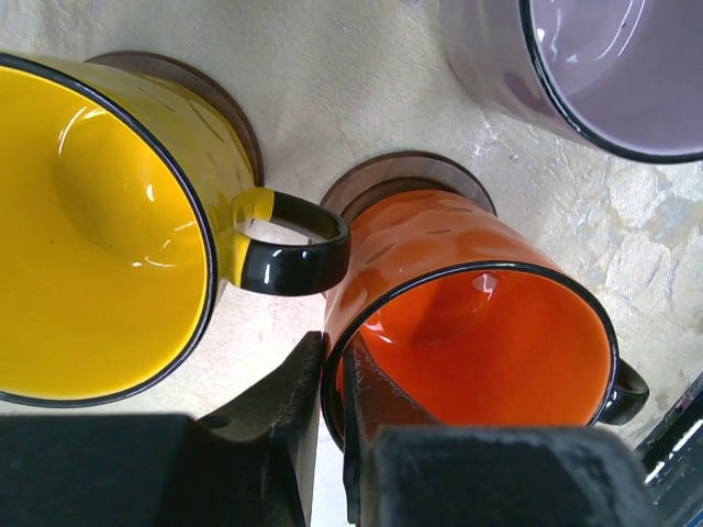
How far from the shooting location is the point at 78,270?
157 mm

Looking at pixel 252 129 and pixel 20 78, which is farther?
pixel 252 129

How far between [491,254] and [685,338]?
20.9 centimetres

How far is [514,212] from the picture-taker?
0.203 meters

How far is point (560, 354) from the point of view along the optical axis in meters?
0.149

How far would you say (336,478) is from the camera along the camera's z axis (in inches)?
10.67

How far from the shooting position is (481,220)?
0.138 metres

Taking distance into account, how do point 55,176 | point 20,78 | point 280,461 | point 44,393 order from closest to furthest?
point 280,461 → point 20,78 → point 44,393 → point 55,176

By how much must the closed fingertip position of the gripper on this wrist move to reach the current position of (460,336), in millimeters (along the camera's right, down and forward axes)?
(57, 8, 52)

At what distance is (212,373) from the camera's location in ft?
0.753

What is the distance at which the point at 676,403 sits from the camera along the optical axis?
266 mm

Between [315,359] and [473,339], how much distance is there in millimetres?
102

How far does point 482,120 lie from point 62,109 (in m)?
0.162

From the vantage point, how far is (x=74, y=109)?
0.503 feet

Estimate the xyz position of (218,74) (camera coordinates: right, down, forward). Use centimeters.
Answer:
(-5.5, -7.7, 16.9)

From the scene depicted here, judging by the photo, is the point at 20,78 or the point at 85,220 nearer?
the point at 20,78

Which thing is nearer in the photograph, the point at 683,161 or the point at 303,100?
the point at 683,161

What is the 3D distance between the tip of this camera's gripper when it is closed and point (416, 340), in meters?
0.067

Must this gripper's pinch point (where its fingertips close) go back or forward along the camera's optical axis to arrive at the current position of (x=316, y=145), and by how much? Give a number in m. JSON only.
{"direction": "forward", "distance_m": 0.035}

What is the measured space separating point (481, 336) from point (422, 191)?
0.233 ft

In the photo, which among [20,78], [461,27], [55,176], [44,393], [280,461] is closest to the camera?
[280,461]

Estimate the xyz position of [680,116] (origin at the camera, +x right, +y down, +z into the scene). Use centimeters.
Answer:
(9.0, -4.2, 11.7)

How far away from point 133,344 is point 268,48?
0.120 m

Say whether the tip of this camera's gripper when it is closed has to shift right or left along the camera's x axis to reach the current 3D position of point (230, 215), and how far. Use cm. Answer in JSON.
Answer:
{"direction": "left", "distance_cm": 2.7}

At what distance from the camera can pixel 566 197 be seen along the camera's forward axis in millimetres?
202

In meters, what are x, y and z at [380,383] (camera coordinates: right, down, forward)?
(0.005, 0.026, 0.094)

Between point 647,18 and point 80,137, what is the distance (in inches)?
8.62
